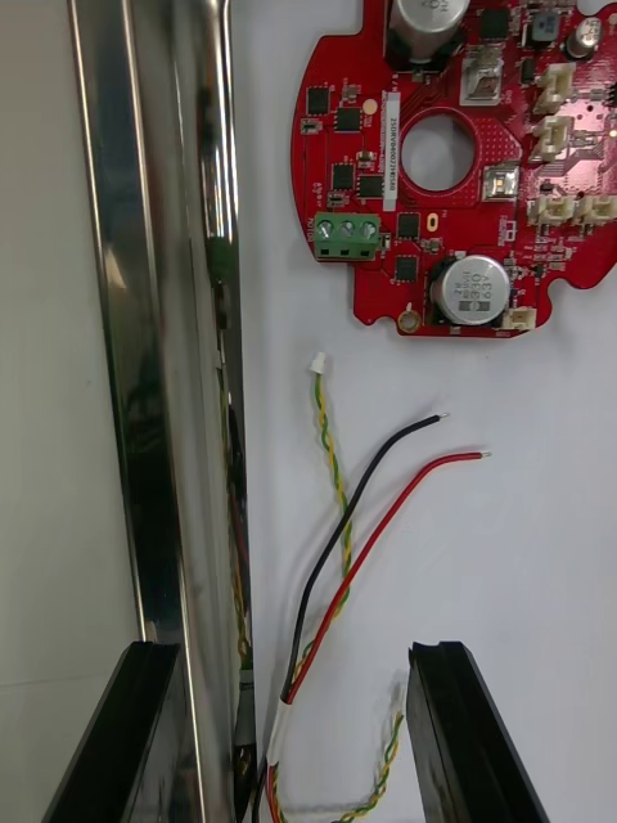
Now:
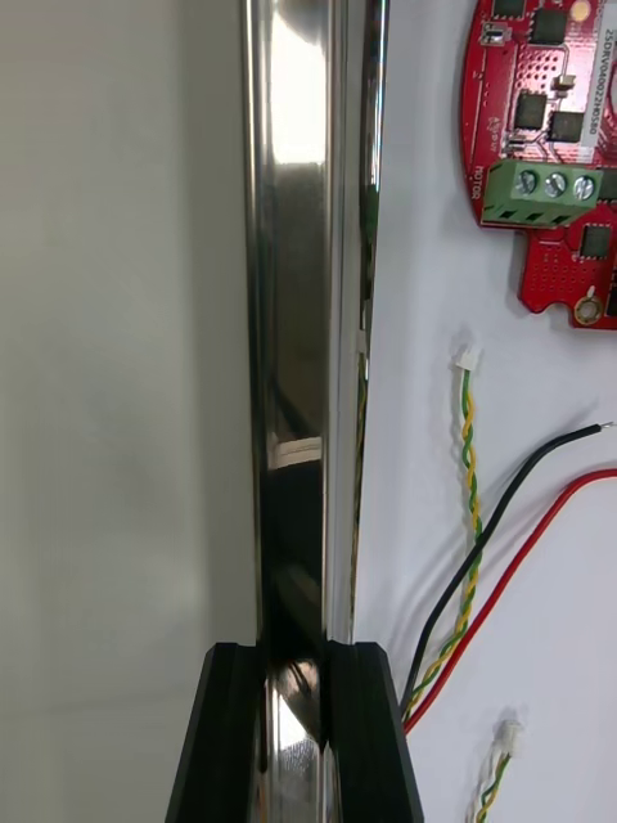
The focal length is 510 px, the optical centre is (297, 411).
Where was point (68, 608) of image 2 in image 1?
[102, 588]
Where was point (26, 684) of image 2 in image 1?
[70, 655]
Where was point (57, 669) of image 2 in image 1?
[94, 641]
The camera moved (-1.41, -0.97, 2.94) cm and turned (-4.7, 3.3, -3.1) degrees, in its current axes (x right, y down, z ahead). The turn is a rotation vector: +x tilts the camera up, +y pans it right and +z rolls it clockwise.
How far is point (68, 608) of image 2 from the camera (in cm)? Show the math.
Same point in image 1: (102, 588)
Lens distortion: small
Corrected for the turn = (102, 588) rotated by (4.7, -3.3, 3.1) degrees = (64, 535)
Disparity in y = 535 − 608 = -73 px
Pixels from centre = 535 − 411 = 124 px
Depth = (focal length × move down − pixels from centre × move ahead) / disparity = (510 × (-0.97) − 124 × 2.94) / (-73) = (-494.7 − 364.56) / (-73) = -859.26 / (-73) = 11.8 cm
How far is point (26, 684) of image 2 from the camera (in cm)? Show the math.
Same point in image 1: (70, 655)
Lens distortion: small
Corrected for the turn = (70, 655) rotated by (4.7, -3.3, 3.1) degrees = (31, 598)
Disparity in y = 598 − 684 = -86 px
Pixels from centre = 598 − 411 = 187 px
Depth = (focal length × move down − pixels from centre × move ahead) / disparity = (510 × (-0.97) − 187 × 2.94) / (-86) = (-494.7 − 549.78) / (-86) = -1044.48 / (-86) = 12.1 cm
